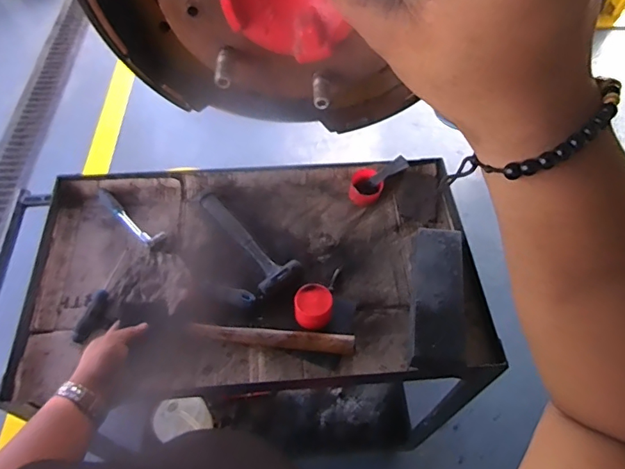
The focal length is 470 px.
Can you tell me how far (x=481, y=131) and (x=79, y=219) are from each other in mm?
934

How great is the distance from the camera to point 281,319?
86.5cm

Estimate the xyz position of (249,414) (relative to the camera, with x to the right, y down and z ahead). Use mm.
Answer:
(-195, 555, 1442)

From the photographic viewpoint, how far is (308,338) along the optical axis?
79.0cm

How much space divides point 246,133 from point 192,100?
6.447ft

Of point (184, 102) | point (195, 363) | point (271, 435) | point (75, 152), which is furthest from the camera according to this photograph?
point (75, 152)

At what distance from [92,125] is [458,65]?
2462 mm

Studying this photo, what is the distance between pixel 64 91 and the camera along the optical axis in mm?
2367

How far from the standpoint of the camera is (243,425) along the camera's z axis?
1.426 meters

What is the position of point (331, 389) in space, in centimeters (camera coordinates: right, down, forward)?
(6.0, 49.3, 148.8)

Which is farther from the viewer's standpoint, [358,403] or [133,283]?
[358,403]

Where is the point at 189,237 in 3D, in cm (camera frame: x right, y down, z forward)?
(-24.7, 0.6, 94.0)

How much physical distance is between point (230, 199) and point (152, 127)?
5.342 ft

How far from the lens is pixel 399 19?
0.178 metres

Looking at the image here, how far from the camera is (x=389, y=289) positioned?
2.873ft

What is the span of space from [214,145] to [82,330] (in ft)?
5.358

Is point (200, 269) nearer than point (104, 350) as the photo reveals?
No

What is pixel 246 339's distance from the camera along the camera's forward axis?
2.594 ft

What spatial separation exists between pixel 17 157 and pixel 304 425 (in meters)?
1.815

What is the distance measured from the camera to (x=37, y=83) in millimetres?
2379

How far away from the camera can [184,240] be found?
3.103 ft

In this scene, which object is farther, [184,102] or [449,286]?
[449,286]

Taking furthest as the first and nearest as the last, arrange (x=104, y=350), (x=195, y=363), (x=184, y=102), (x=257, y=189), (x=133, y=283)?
1. (x=257, y=189)
2. (x=133, y=283)
3. (x=195, y=363)
4. (x=104, y=350)
5. (x=184, y=102)
